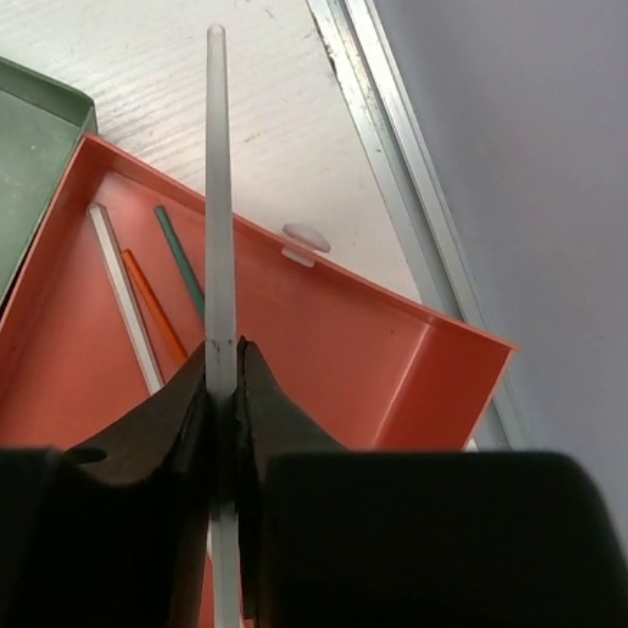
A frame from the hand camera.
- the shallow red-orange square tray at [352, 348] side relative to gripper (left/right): right
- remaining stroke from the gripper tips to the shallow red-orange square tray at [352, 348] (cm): 7.2
